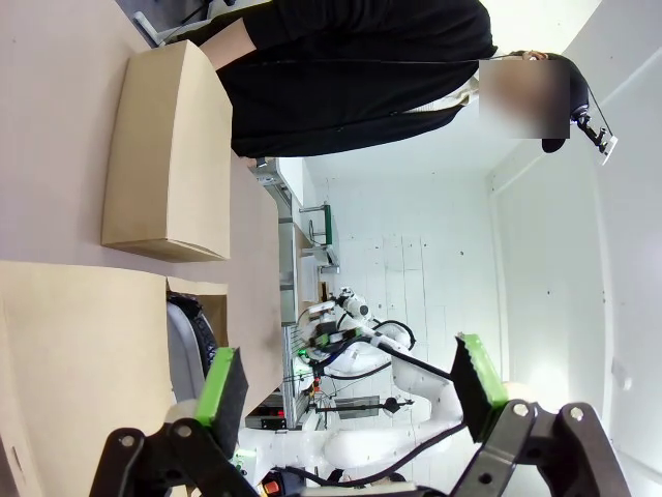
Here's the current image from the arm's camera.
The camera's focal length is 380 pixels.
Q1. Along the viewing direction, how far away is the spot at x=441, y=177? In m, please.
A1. 3.78 m

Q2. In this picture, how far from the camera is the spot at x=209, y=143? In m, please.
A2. 0.44 m

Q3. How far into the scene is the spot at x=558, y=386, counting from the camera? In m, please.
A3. 2.30 m

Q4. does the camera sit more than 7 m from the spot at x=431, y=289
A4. No

